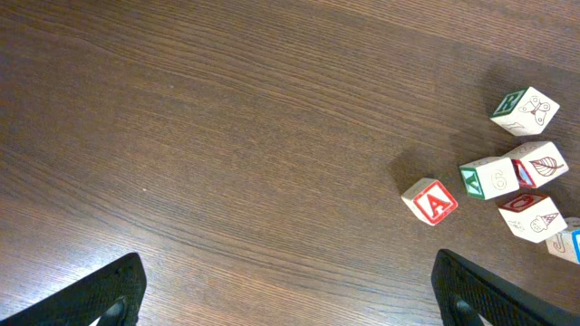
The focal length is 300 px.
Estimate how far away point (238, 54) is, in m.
0.292
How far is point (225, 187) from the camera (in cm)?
29.4
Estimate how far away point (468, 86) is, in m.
0.281
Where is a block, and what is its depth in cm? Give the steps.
Position in the image: (526, 110)
Endpoints: (503, 97), (545, 126)
Size in the image = sqrt((545 - 503)**2 + (126 - 97)**2) = 51 px
Physical size ~ 4.2 cm
Distance = focal length * physical size / size in the image = 300 * 4.2 / 51 = 24.7 cm
